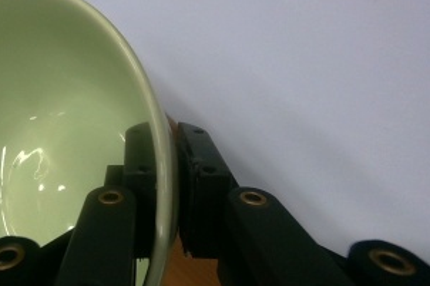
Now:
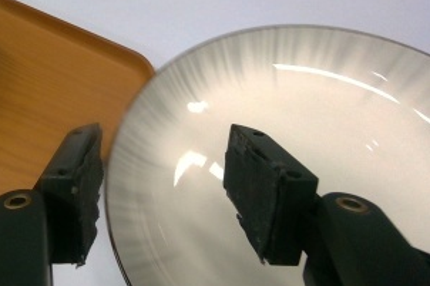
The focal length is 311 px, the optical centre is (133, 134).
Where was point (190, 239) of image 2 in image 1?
out of view
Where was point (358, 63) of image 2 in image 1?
out of view
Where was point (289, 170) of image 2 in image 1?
on the gripper
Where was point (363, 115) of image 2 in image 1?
out of view
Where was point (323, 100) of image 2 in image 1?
out of view
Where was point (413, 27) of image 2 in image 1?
out of view
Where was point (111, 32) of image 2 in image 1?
[233, 151]
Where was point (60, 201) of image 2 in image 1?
on the gripper
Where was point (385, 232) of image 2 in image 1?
on the gripper
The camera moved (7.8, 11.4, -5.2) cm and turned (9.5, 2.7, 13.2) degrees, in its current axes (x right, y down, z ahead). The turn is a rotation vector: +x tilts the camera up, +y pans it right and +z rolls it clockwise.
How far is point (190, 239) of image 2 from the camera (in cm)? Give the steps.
Match in image 1: out of view, so can't triangulate
Estimated depth: about 15.0 cm
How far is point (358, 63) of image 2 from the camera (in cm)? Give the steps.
Match in image 1: out of view, so can't triangulate
Estimated depth: about 16.8 cm
